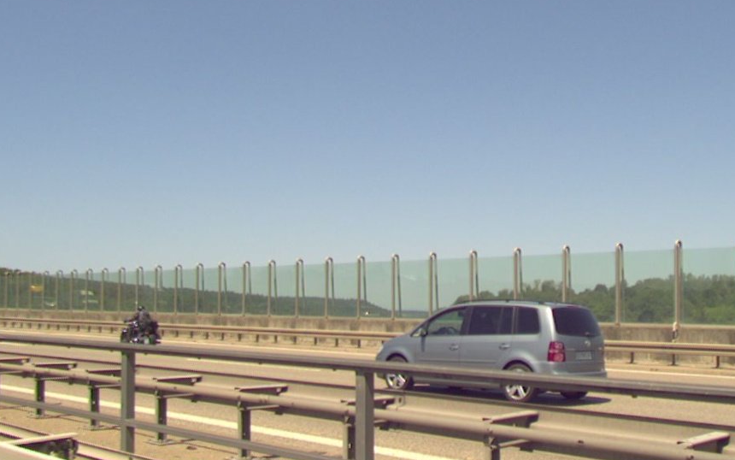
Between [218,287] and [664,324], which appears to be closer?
[664,324]

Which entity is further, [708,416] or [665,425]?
[708,416]

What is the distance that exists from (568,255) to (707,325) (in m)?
16.8

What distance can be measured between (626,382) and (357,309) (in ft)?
76.1

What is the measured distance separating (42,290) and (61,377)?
5043 cm

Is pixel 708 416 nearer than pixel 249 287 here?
Yes

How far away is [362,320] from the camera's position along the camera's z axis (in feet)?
114

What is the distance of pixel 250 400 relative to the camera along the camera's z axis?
22.8 ft

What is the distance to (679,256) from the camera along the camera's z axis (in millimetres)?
24599

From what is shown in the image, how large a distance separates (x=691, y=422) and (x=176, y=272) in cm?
3667

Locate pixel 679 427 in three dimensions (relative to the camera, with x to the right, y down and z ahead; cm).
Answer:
(401, 248, 1054)

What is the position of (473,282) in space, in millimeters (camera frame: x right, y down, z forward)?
(3813, 1853, 30400)

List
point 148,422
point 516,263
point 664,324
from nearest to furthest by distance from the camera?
point 148,422 < point 664,324 < point 516,263

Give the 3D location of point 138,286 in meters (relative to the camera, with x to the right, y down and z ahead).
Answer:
(-12.47, 3.05, 47.94)

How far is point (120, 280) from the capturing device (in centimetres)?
4947

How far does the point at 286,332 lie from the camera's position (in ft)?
124

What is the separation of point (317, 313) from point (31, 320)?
28.6m

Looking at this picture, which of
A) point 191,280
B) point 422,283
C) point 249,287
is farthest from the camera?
point 191,280

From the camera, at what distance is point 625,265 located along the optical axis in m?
25.9

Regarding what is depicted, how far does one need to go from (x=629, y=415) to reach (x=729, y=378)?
1.72 m

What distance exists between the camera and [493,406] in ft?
43.5

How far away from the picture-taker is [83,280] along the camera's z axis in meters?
52.2

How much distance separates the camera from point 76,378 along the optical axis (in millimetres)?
9173
